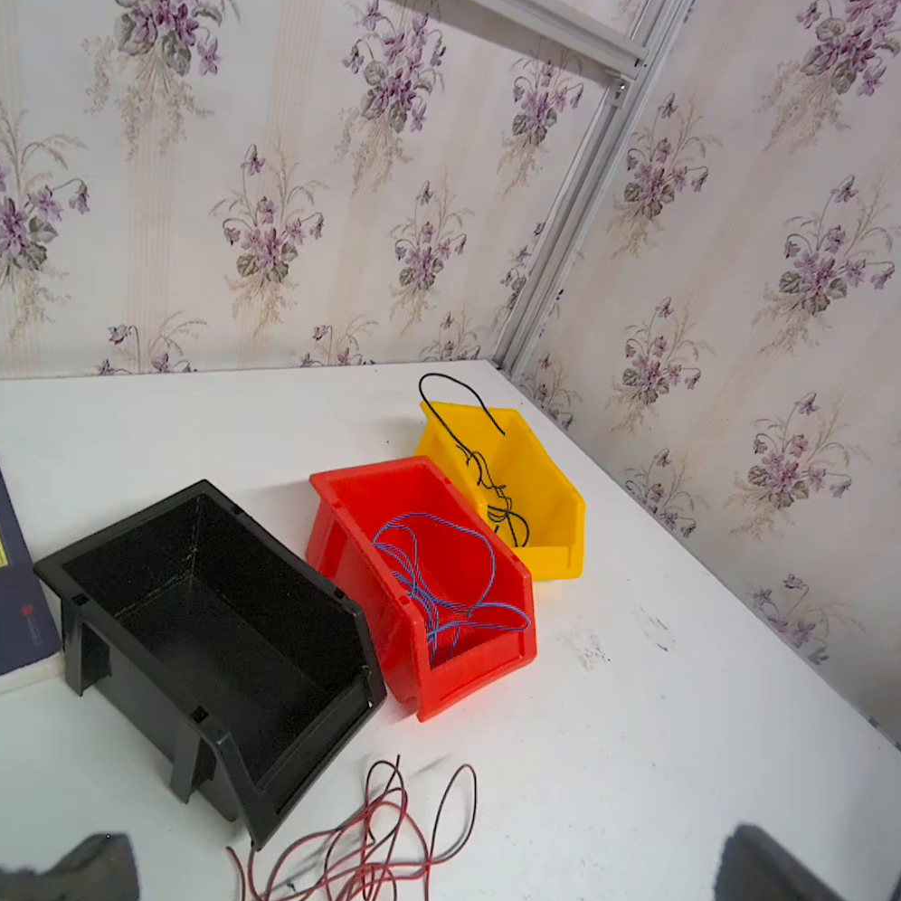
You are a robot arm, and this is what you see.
What's the z-distance of the black bin at (224, 646) from the camera? 0.417 m.
Can you estimate how far the yellow bin at (544, 495) is from the red bin at (369, 495)? 0.196 m.
From the camera's point of view, is the red bin at (369, 495) or the yellow bin at (544, 495) farther away? The yellow bin.
How long is the black bin at (224, 646) physically? 0.186 m.
